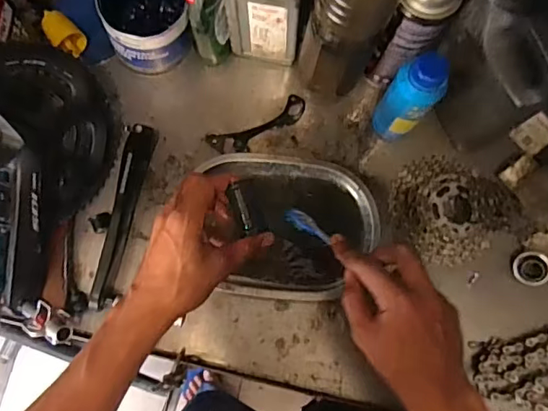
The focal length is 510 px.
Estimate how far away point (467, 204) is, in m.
0.557
